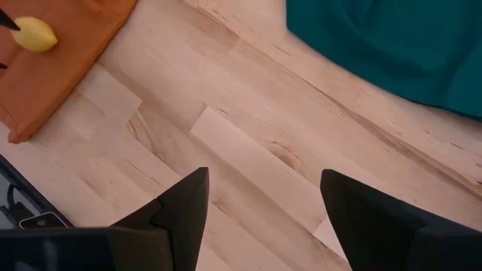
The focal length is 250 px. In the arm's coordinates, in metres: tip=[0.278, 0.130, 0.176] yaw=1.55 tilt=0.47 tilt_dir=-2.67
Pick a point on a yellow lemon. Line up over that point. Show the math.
Yellow lemon: pixel (35, 38)
Spot straight below the gripper: (285, 162)
Gap right in the image ≈ -0.329 m
Gap up in the image ≈ 0.162 m
Image right, in the arm's axes = (cos(yaw), sin(yaw)) = (cos(1.55), sin(1.55)) = (0.021, 1.000)
Image up, in the arm's axes = (-sin(yaw), cos(yaw)) = (-1.000, 0.021)
Move = gap right * image right + gap up * image up = -0.329 * (0.021, 1.000) + 0.162 * (-1.000, 0.021) = (-0.169, -0.326) m
Goal = tip + move = (0.278, 0.130) + (-0.169, -0.326) = (0.109, -0.196) m
Distance to move = sqrt((-0.169)^2 + (-0.326)^2) = 0.367 m
Lined up already (within 0.02 m)? 0.367 >= 0.02, so no
